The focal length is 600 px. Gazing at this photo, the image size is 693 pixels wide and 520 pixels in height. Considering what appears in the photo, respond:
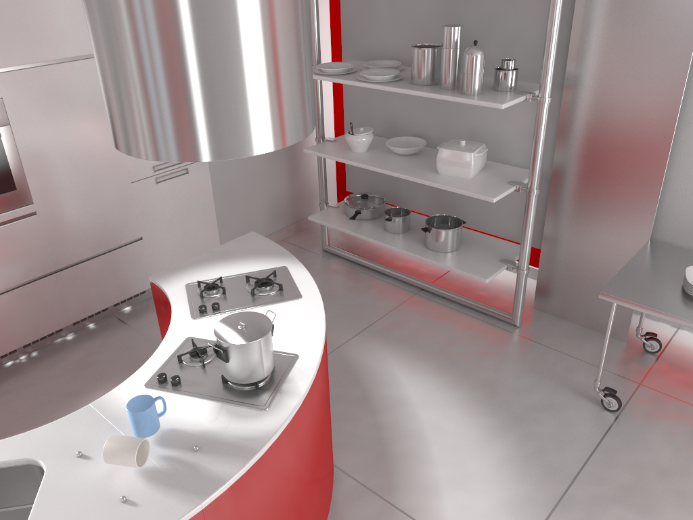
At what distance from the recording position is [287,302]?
2466 millimetres

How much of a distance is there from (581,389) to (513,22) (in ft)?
6.84

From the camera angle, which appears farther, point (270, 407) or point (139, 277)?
point (139, 277)

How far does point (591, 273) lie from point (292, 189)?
7.96 feet

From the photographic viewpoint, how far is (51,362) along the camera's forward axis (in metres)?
3.60

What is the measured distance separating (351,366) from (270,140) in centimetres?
202

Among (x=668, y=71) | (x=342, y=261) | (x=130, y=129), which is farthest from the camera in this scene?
(x=342, y=261)

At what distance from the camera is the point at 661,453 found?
2839 millimetres

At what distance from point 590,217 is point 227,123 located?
2.52 metres

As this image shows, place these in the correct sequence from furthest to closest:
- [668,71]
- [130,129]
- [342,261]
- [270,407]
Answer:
1. [342,261]
2. [668,71]
3. [270,407]
4. [130,129]

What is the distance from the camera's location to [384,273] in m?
4.42

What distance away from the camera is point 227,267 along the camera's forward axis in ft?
9.00

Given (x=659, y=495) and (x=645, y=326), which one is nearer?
(x=659, y=495)

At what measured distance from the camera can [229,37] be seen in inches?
60.9

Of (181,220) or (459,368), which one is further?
(181,220)

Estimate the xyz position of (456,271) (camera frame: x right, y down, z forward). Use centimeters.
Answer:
(66, 7, 362)

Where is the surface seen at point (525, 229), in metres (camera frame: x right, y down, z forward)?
(1.03, -0.17, 3.47)

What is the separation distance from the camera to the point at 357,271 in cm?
448

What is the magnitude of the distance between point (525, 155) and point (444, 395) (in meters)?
1.54

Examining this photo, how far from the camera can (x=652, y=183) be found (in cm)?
317

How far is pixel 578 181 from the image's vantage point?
343 cm

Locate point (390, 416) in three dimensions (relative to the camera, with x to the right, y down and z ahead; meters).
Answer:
(0.23, 0.81, 3.11)

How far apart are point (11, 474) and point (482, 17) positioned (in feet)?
10.6
